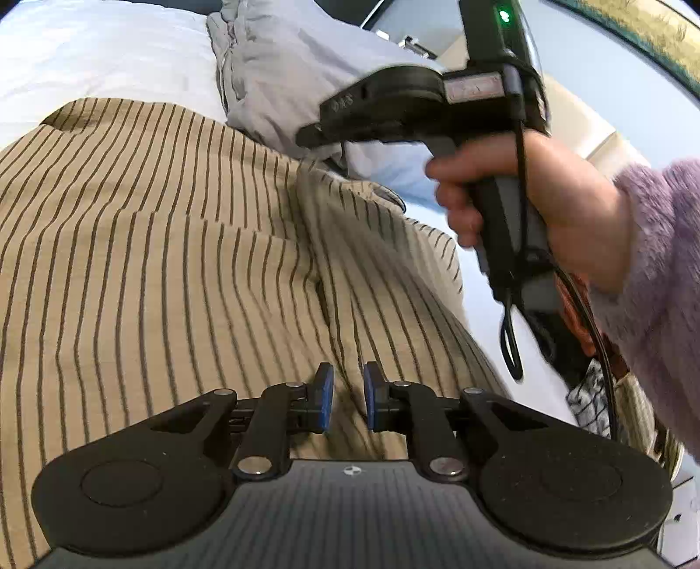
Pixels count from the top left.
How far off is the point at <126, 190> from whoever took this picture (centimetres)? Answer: I'd say 17.5 cm.
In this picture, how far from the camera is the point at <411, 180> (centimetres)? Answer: 43.5 cm from the camera.
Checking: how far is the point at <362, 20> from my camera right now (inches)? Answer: Roughly 63.7 in.
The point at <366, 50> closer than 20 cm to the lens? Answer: no
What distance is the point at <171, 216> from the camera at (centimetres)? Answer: 18.1 cm or so.
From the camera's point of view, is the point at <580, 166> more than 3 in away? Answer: yes
